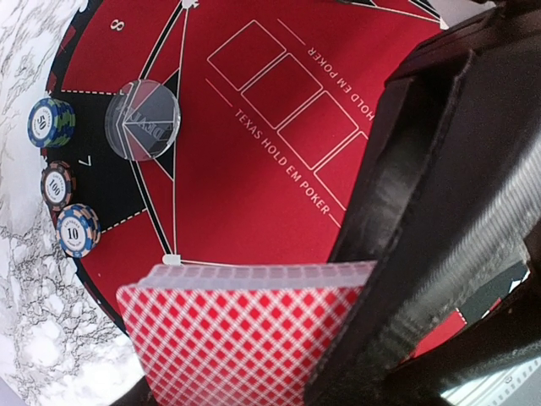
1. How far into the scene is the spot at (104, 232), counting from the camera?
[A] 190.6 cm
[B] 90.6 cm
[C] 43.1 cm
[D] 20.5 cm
[D]
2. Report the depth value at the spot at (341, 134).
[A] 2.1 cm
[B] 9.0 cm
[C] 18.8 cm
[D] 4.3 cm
[C]
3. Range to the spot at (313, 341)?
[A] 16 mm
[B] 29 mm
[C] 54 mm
[C]
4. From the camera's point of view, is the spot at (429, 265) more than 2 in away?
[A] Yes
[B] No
[B]
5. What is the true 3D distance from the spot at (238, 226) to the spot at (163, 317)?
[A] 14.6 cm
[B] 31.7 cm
[A]
